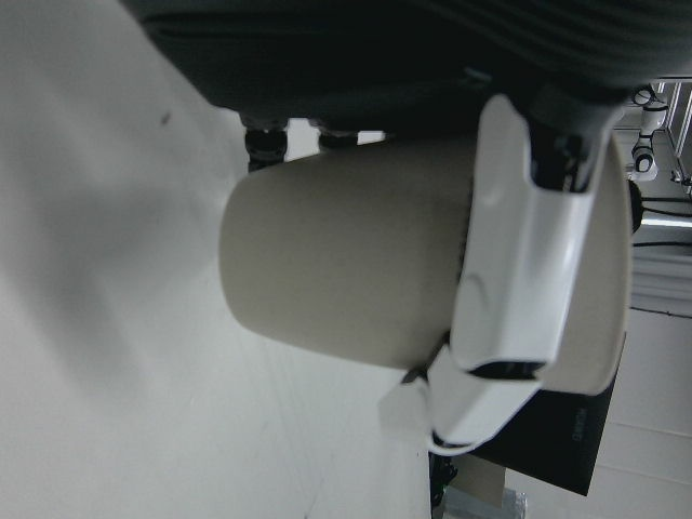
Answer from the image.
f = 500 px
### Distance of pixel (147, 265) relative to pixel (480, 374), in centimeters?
About 17.0 cm apart.

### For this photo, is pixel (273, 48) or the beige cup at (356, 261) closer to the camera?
It looks like pixel (273, 48) is nearer.

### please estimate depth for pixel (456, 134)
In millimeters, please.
I'd say 111 mm.

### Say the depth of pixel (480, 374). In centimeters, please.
Looks like 8.8 cm.

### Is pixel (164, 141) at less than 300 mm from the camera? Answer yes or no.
Yes.

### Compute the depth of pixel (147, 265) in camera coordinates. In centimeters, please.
Roughly 21.7 cm.

